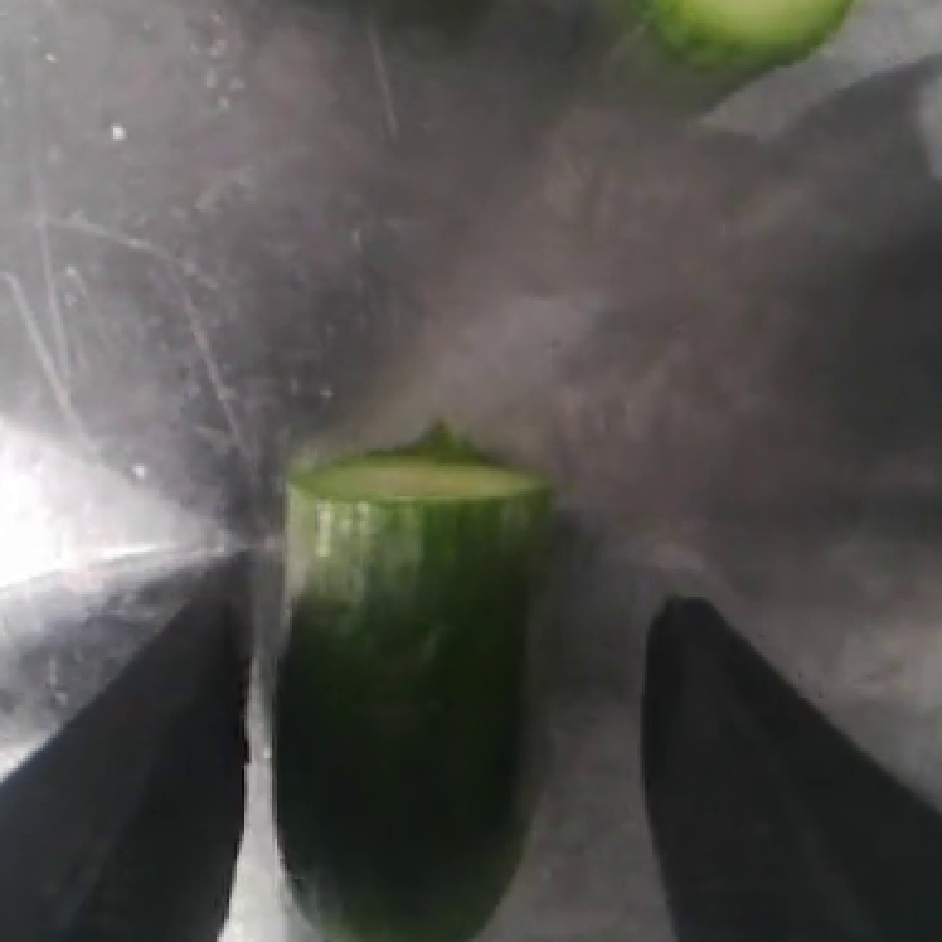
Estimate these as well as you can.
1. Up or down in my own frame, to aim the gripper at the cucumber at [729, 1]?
up
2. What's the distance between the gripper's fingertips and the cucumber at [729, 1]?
7.3 centimeters
